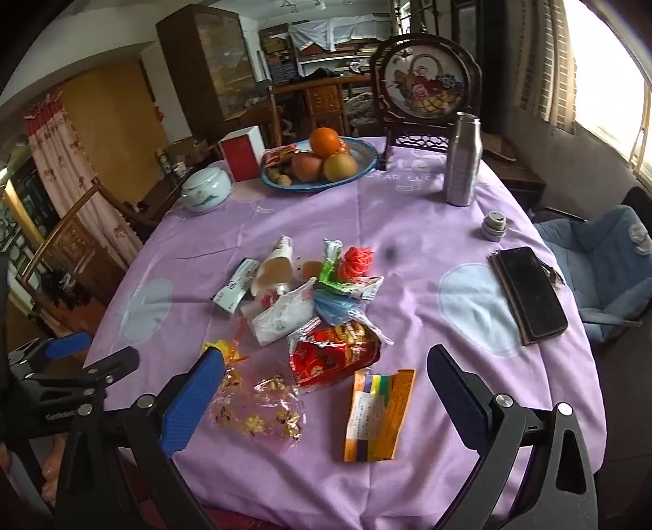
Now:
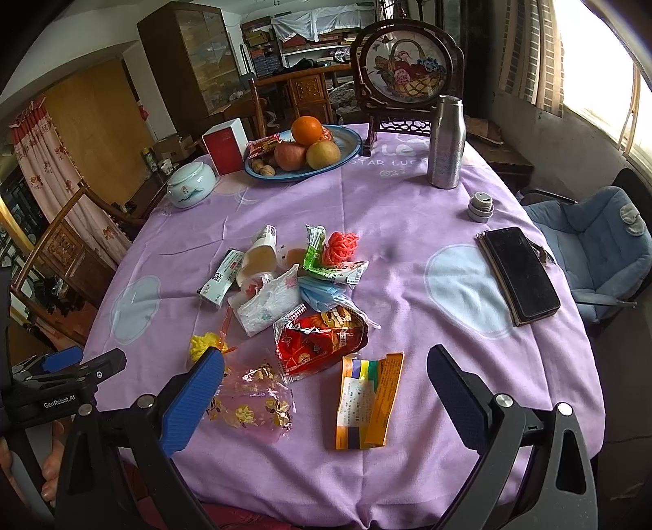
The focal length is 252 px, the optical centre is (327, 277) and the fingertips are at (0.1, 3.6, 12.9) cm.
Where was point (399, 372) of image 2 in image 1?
[410, 388]
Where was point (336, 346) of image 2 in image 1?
[349, 360]
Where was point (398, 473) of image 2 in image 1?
[403, 487]
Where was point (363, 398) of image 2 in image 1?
[373, 412]
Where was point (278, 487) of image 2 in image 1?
[284, 496]
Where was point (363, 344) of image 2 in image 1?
[376, 359]
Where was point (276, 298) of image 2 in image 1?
[291, 310]
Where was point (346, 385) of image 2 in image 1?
[357, 399]
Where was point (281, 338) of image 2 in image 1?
[295, 350]
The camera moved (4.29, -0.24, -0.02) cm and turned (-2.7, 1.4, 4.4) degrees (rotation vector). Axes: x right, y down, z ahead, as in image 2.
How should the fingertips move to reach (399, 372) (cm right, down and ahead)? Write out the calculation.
Match in image 1: (410, 388)
Lens distortion: too large to triangulate
Estimated depth ≈ 23.7 cm
Right of the camera ≈ 7.4 cm
Down from the camera ≈ 9.7 cm
Offset = (right, down, depth) − fingertips = (7.4, 9.7, 23.7) − (0.1, 3.6, 12.9) = (7.3, 6.1, 10.8) cm
Between the fingers? no
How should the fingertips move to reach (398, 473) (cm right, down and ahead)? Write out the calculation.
Match in image 1: (403, 487)
Lens distortion: too large to triangulate
Estimated depth ≈ 18.8 cm
Right of the camera ≈ 7.1 cm
Down from the camera ≈ 19.6 cm
Offset = (right, down, depth) − fingertips = (7.1, 19.6, 18.8) − (0.1, 3.6, 12.9) = (7.0, 16.0, 5.9) cm
Between the fingers? no
